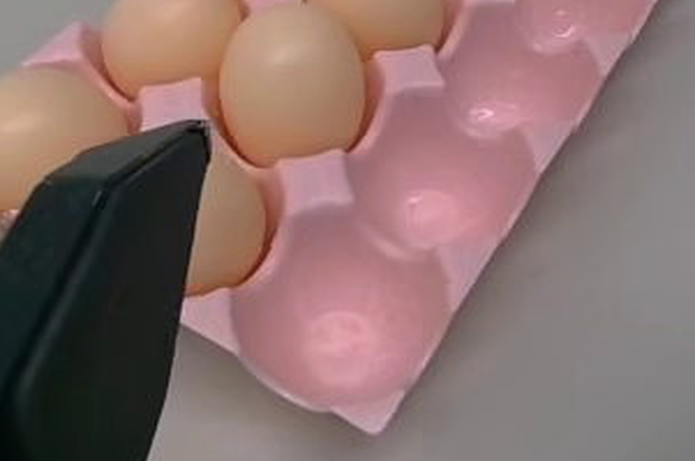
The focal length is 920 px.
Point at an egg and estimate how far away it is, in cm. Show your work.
Position in the image: (292, 81)
Edges: (273, 8), (307, 154)
Apparent span = √((307 - 273)² + (154 - 8)²) = 150 px
Actual span ≈ 4.0 cm
Depth = focal length · actual span / apparent span = 920 · 4.0 / 150 = 24.5 cm
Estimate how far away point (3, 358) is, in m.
0.06
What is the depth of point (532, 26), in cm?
29.8
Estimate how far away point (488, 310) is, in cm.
24.2
